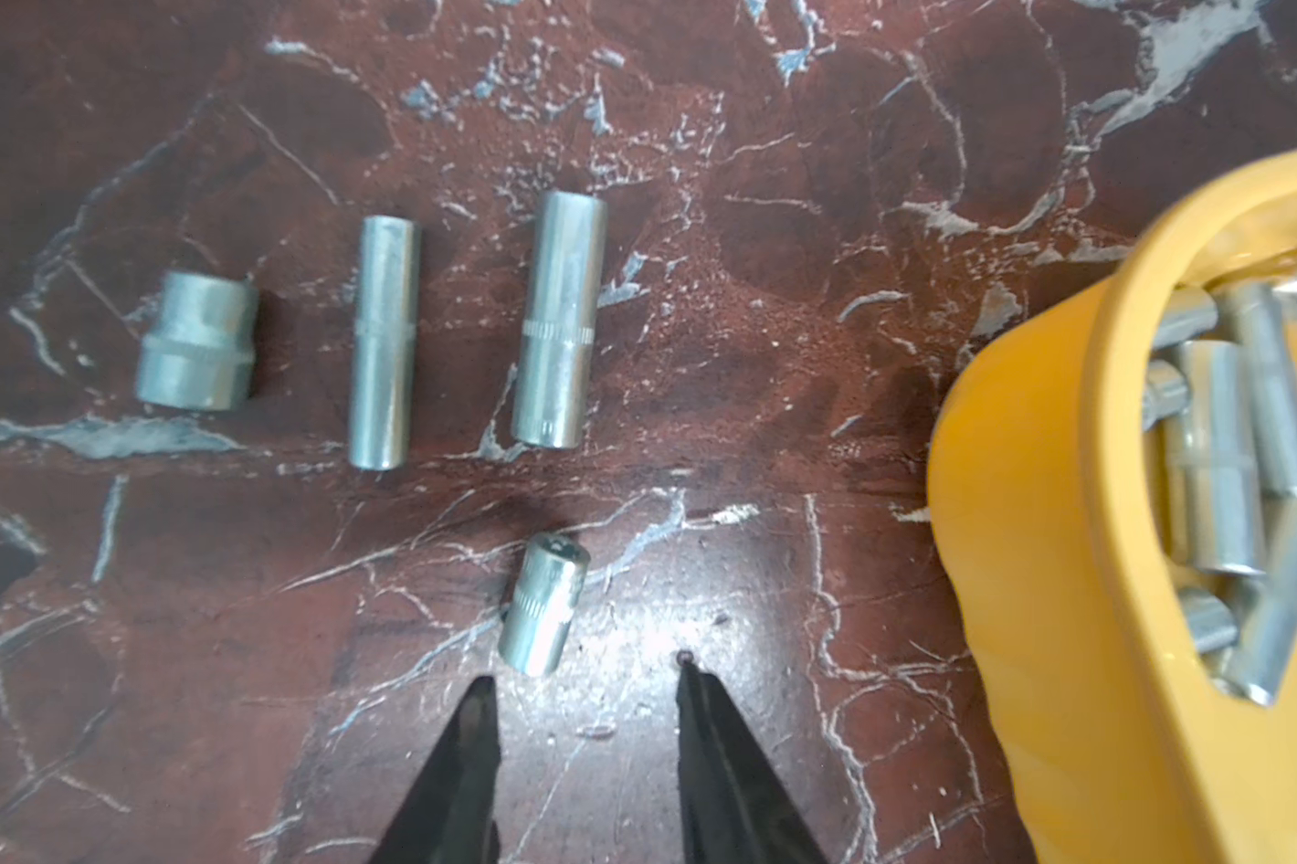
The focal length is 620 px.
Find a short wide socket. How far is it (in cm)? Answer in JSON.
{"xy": [197, 354], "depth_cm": 11.1}
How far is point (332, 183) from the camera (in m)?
0.127
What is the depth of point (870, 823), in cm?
15.7
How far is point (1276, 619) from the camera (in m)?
0.136
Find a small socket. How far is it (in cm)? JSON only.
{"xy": [543, 610], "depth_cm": 12.7}
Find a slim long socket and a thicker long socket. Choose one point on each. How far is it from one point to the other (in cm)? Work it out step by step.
Slim long socket: pixel (383, 344), depth ~ 12.1 cm
Thicker long socket: pixel (558, 321), depth ~ 12.3 cm
Gap across the image ~ 3.5 cm
Depth gap = 12.3 - 12.1 = 0.2 cm
Distance = sqrt(gap across the image**2 + depth gap**2) = sqrt(3.5**2 + 0.2**2) = 3.5 cm
